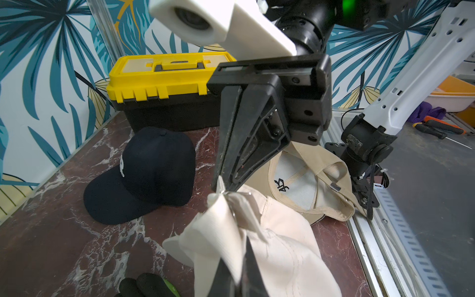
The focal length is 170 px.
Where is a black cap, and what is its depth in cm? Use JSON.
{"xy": [151, 181], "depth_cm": 33.0}
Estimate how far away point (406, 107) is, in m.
0.308
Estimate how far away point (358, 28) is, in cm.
16.2
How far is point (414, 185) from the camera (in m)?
0.432
